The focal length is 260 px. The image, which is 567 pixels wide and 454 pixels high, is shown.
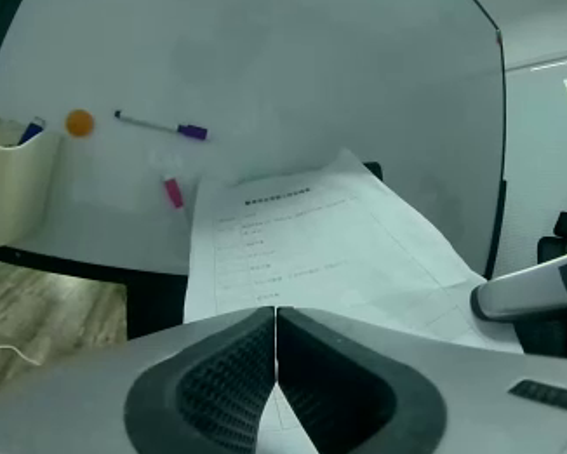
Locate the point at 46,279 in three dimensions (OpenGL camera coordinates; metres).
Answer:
(-1.509, -0.395, -1.346)

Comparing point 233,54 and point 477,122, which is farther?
point 477,122

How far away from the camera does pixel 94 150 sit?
246mm

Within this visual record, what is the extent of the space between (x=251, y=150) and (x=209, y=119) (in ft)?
0.222

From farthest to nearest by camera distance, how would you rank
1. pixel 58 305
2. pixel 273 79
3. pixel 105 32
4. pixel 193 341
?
1. pixel 58 305
2. pixel 273 79
3. pixel 105 32
4. pixel 193 341

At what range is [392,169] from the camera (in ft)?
1.496

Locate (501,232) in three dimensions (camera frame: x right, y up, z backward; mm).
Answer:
(716, -41, -736)

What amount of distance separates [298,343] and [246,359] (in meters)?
0.020

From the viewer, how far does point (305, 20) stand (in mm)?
321

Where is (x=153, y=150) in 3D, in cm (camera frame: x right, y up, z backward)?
(-15.2, 8.6, -27.7)

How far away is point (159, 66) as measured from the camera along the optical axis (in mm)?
255

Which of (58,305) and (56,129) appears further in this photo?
(58,305)

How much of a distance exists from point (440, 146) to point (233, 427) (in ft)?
2.039

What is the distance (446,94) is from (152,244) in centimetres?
66.2

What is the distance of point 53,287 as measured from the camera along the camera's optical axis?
1.321 meters

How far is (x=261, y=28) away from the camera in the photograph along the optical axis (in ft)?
0.974

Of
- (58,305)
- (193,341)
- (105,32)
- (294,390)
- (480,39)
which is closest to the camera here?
(193,341)

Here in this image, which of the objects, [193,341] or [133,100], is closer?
[193,341]

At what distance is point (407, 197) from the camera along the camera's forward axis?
0.490 metres

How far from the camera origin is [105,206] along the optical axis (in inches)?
10.44

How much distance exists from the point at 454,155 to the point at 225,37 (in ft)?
1.858

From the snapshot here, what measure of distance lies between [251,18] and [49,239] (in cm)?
38.3

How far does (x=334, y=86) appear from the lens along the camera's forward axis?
1.195 feet
